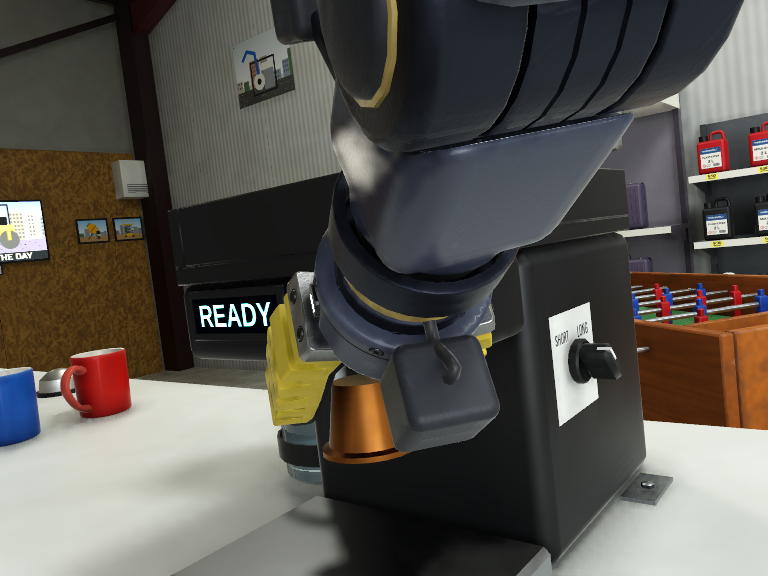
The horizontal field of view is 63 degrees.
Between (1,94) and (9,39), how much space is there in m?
0.562

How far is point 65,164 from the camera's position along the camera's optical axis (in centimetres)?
642.3

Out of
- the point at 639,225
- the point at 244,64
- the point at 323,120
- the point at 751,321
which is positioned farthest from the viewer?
the point at 244,64

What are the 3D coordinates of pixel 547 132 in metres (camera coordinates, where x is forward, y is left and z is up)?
(0.098, -0.025, 0.024)

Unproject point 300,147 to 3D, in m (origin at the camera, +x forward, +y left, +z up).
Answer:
(5.695, 0.756, 1.272)

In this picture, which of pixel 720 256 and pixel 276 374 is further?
pixel 720 256

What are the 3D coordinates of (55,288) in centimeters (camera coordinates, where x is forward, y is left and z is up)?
(628.7, 328.3, -0.5)

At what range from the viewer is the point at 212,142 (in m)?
6.462

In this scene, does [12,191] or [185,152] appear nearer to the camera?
[12,191]

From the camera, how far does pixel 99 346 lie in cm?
660.6

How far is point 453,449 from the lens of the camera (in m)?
0.416

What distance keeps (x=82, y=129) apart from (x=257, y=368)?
10.206 ft

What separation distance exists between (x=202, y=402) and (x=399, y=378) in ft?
2.937

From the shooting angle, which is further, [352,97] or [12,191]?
[12,191]

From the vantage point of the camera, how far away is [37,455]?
2.590 feet

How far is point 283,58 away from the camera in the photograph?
567.6cm

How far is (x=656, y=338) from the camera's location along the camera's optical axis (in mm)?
1309

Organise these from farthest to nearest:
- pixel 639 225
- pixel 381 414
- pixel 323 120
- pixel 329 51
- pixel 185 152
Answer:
1. pixel 185 152
2. pixel 323 120
3. pixel 639 225
4. pixel 381 414
5. pixel 329 51

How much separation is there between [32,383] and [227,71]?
585.2 cm

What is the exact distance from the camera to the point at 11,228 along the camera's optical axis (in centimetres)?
595.0

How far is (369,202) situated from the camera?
4.74 inches

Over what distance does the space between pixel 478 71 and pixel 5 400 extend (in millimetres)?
947

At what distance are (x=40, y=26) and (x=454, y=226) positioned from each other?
7.569m
